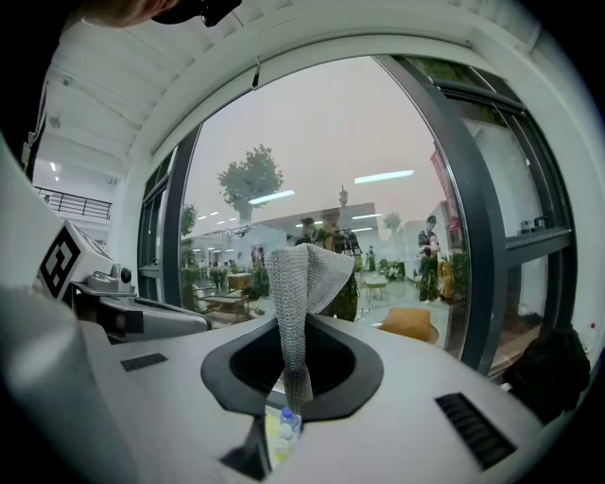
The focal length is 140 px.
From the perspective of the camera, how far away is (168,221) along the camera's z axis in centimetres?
79.3

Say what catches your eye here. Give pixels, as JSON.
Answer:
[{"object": "glass", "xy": [311, 160]}]
